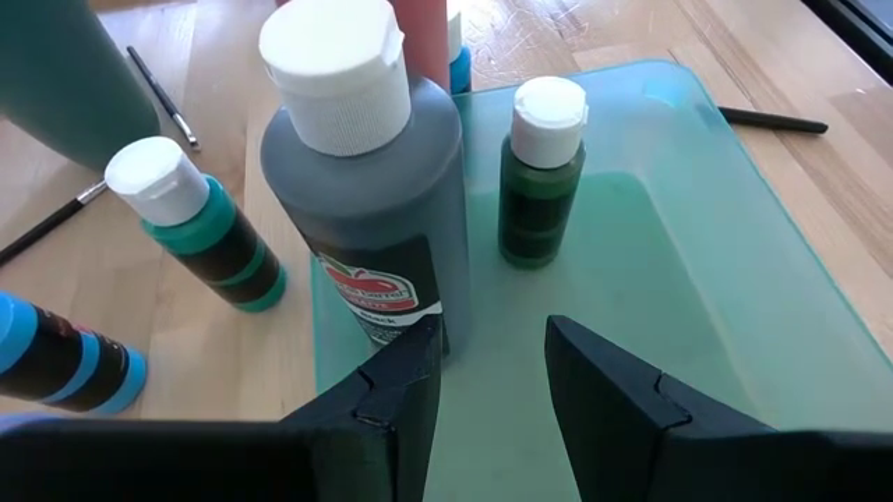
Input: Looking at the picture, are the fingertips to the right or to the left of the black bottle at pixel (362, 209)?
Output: Right.
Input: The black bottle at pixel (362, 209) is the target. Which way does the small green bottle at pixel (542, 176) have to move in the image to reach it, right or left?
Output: Left.
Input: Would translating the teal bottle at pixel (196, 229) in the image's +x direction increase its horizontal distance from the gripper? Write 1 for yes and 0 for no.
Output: 0
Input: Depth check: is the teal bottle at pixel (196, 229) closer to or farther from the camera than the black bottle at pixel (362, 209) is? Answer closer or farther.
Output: Farther.
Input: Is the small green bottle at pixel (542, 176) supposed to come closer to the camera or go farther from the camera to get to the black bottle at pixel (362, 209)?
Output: Closer.
